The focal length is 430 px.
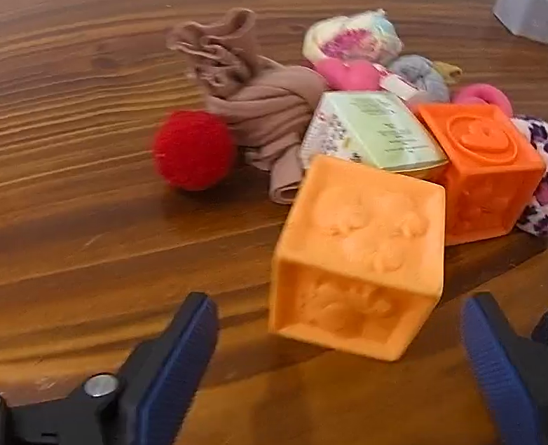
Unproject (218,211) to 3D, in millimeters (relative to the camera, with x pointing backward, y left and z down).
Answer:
(-213, 28, -5)

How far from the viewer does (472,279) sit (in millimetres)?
192

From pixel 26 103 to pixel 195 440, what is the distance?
25.2 cm

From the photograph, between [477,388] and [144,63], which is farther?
[144,63]

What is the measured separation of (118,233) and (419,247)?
0.455 feet

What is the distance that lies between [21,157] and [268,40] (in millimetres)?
222

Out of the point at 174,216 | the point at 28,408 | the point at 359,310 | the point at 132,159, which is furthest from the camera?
the point at 132,159

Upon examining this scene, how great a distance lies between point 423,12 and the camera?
0.432 m

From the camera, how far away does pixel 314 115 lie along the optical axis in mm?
216

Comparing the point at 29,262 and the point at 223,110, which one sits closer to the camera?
the point at 29,262

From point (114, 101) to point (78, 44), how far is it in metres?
0.109

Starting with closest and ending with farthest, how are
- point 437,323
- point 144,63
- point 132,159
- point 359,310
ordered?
1. point 359,310
2. point 437,323
3. point 132,159
4. point 144,63

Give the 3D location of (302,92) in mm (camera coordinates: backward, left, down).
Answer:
(-210, -13, -65)

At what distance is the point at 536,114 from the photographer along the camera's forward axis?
0.304 metres

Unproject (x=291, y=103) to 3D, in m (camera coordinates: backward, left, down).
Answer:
(-0.209, -0.008, -0.059)

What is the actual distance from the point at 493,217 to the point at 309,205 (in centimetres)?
10.7

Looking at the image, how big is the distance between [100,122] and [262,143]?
0.369 ft

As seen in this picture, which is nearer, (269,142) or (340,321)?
(340,321)

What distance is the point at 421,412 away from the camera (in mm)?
149

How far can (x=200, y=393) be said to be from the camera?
15.3 centimetres

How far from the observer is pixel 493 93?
26.2 centimetres

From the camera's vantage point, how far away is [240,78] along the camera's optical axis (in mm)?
212

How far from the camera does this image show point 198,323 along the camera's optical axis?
4.15 inches
